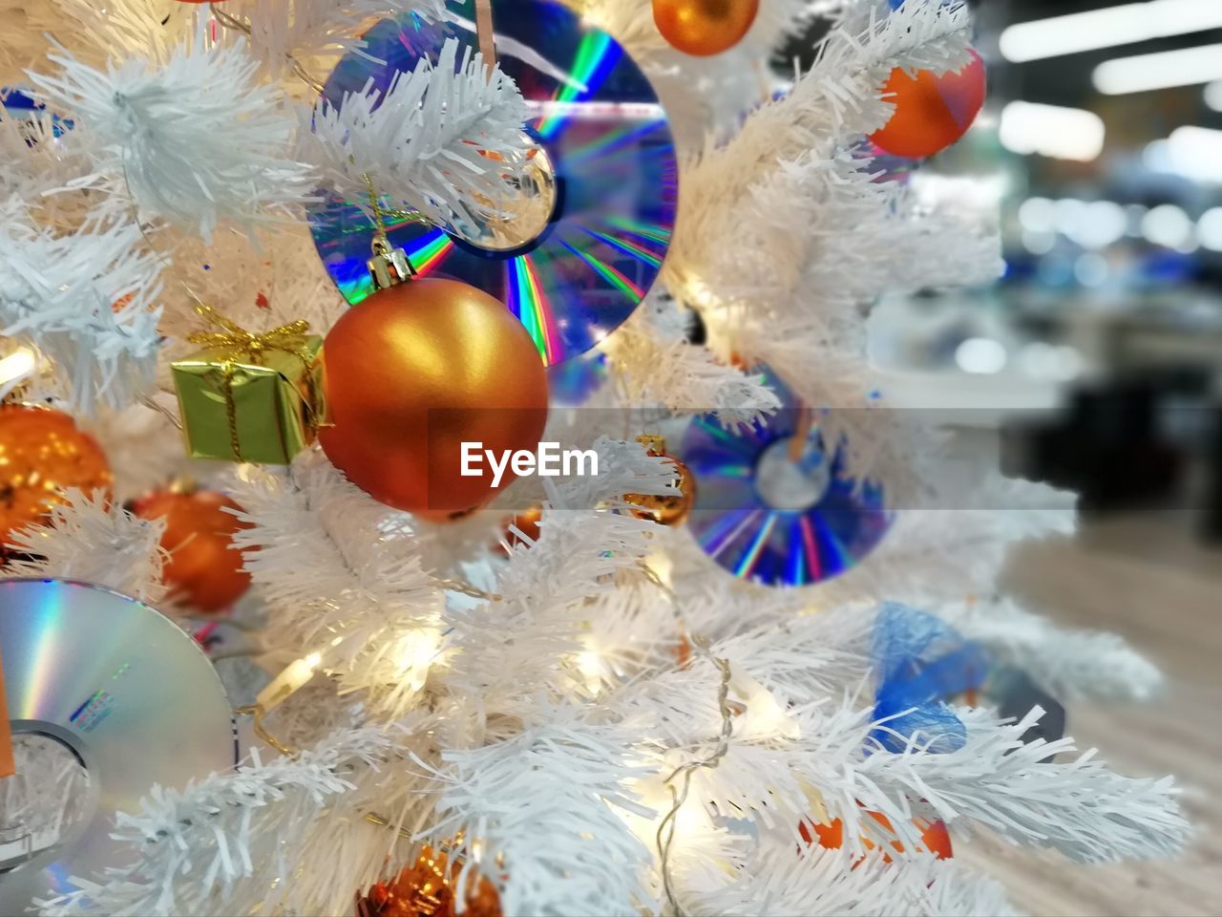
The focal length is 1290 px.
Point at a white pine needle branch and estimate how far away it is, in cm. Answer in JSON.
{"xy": [990, 787], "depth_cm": 41.5}
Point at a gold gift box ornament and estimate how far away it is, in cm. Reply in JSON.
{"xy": [249, 392], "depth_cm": 40.0}
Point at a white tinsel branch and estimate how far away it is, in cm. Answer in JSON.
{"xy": [183, 134], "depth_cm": 36.0}
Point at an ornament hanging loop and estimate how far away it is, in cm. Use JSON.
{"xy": [383, 249], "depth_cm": 42.2}
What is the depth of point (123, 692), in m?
0.422
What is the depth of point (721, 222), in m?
0.536
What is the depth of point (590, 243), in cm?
48.2
